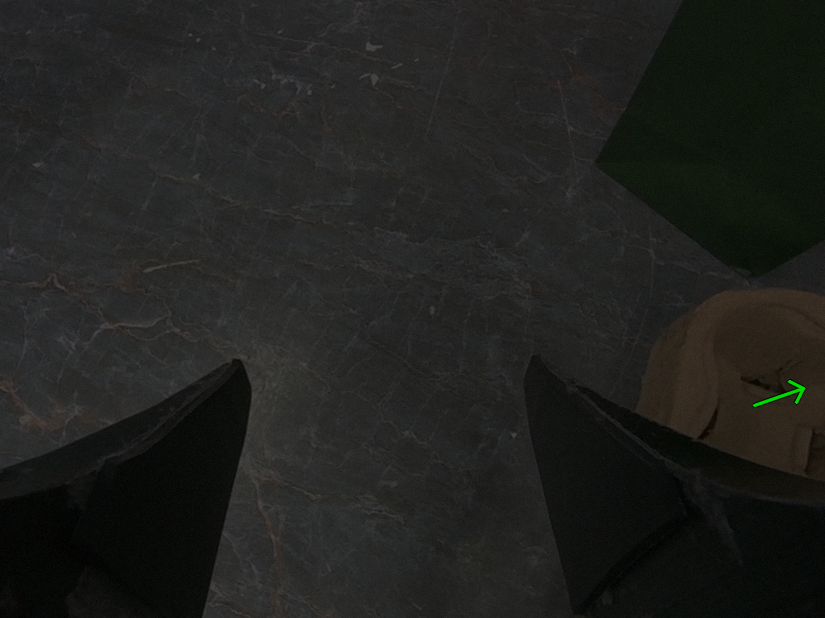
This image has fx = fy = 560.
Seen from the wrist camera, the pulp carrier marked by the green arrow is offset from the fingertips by 189 mm to the right.
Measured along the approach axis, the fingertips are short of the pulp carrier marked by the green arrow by 50 mm.
